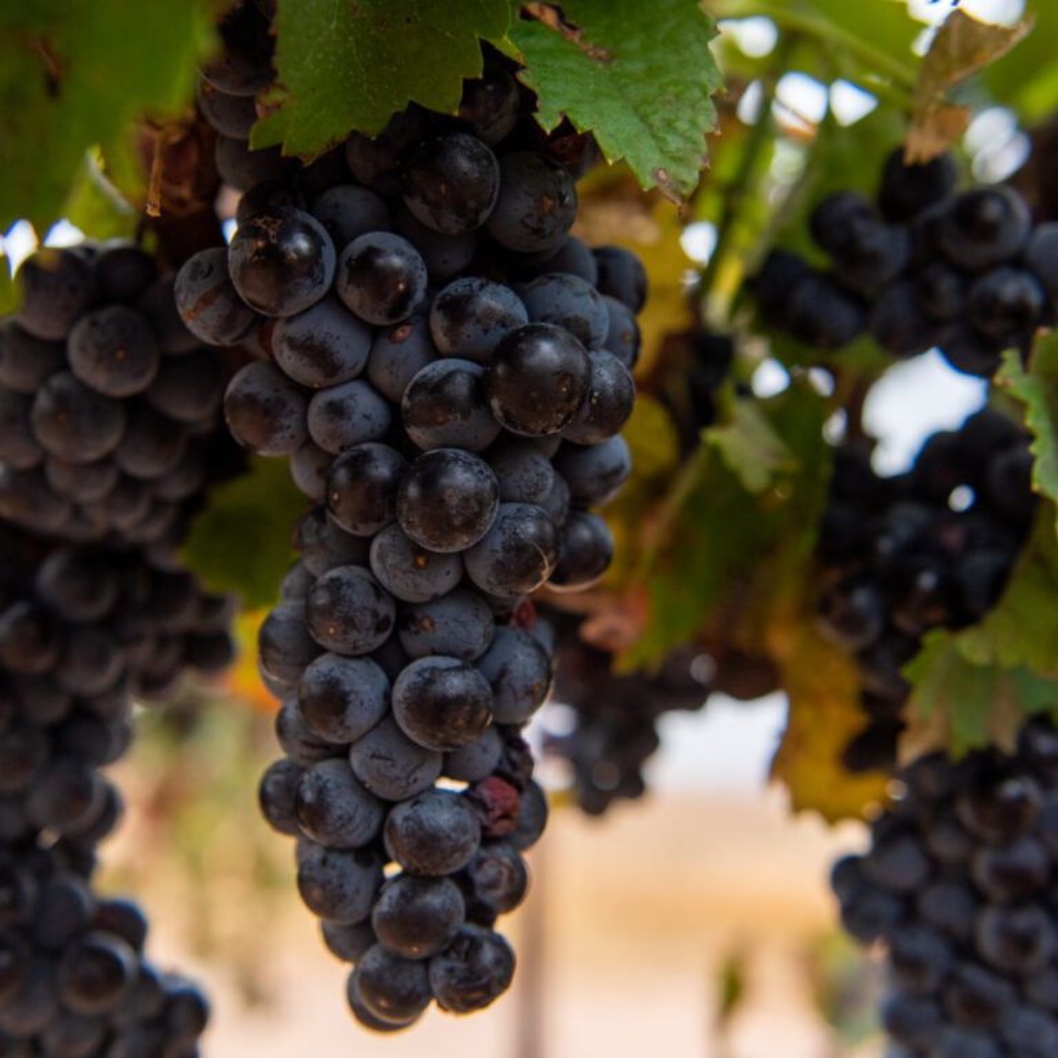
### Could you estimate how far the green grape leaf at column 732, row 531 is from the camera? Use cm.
38.2 cm, roughly.

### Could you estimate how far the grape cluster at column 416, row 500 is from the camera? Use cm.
24.9 cm, roughly.

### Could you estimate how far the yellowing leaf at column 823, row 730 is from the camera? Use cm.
38.2 cm, roughly.

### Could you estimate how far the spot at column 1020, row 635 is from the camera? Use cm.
32.3 cm, roughly.

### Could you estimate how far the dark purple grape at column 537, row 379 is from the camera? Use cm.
24.6 cm, roughly.

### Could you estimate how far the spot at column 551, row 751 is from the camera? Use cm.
48.6 cm, roughly.

